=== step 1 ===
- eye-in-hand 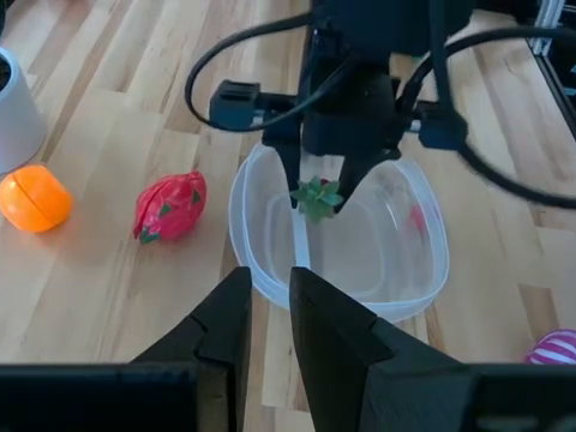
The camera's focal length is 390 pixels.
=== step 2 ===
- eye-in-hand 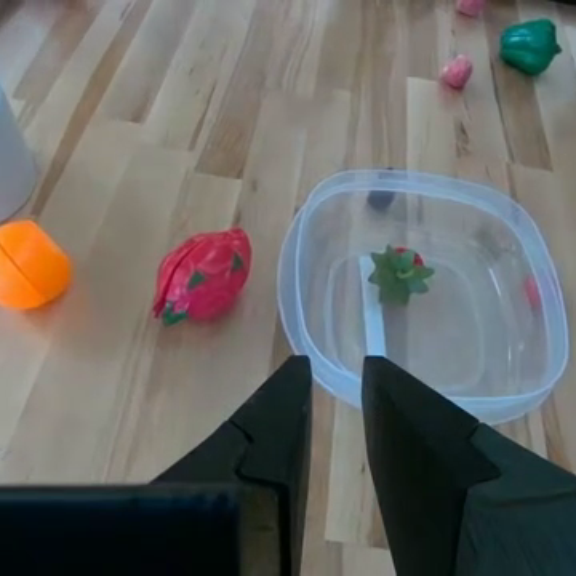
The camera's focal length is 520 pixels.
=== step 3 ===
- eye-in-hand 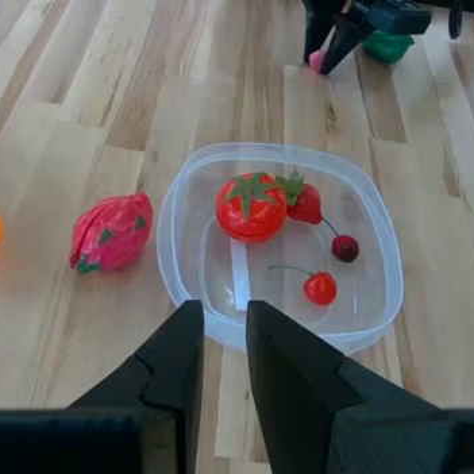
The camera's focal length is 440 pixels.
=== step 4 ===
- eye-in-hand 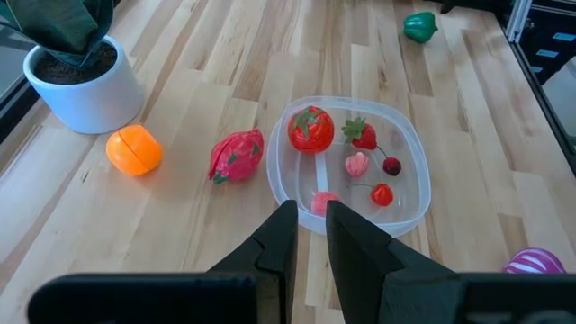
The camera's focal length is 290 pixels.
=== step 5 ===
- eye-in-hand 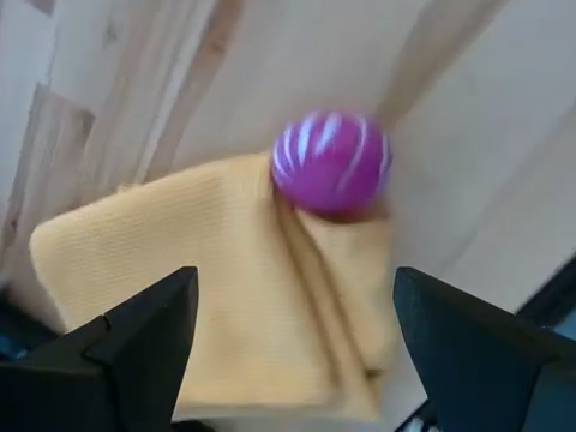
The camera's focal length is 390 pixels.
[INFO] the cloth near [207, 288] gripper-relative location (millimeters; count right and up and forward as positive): -47, -61, 105
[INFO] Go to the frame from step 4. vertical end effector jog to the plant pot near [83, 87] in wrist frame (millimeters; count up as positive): 29
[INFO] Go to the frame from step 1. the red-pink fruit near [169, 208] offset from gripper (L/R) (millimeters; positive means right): -67
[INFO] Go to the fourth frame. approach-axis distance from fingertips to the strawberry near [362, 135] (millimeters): 259
